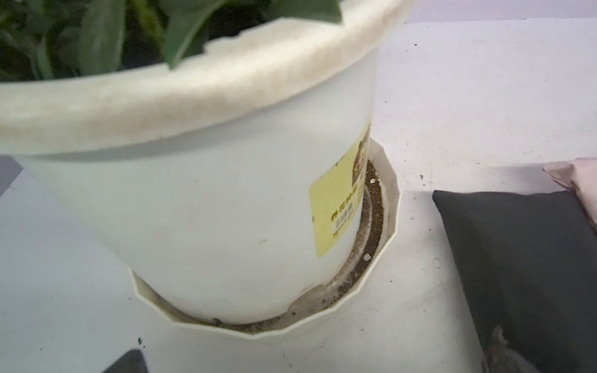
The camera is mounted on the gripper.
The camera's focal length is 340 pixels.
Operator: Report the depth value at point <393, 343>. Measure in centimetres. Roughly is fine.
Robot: The depth of point <393, 343> is 17 cm.
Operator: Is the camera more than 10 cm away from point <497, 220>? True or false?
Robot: True.
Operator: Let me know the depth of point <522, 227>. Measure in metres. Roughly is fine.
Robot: The camera sees point <522, 227> at a depth of 0.16 m.
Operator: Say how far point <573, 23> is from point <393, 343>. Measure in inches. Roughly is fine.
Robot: Point <573, 23> and point <393, 343> are 15 in apart.
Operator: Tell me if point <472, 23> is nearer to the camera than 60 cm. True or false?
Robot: True.
